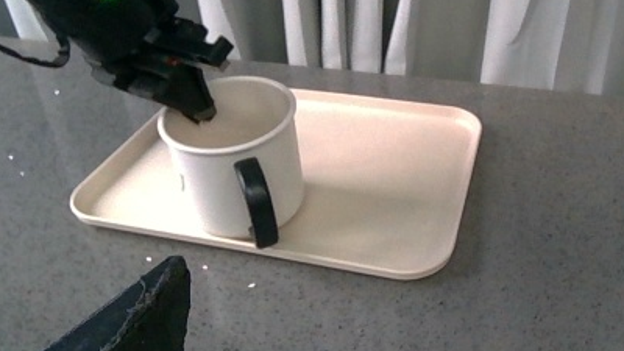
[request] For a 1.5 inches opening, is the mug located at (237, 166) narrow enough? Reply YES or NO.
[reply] NO
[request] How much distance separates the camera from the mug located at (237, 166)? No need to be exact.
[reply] around 41 centimetres
